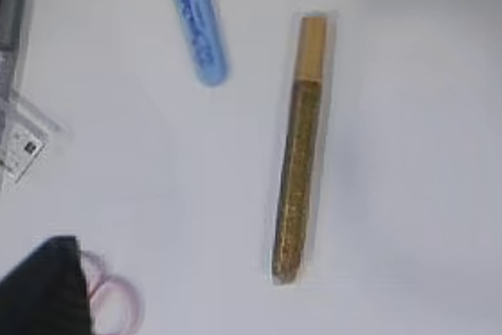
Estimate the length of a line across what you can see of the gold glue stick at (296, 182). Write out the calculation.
True span: about 13.2 cm
Edges: (286, 284), (314, 15)
Apparent span = sqrt((314 - 286)^2 + (284 - 15)^2) = 270 px
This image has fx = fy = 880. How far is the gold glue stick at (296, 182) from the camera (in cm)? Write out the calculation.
Distance from the camera = focal length * true span / apparent span = 880 * 13.2 / 270 = 43.0 cm
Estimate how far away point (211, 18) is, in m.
0.457
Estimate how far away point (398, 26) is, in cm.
43.9
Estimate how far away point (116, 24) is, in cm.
47.4
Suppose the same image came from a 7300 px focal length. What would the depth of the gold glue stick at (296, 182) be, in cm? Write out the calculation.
Distance from the camera = focal length * true span / apparent span = 7300 * 13.2 / 270 = 356.9 cm
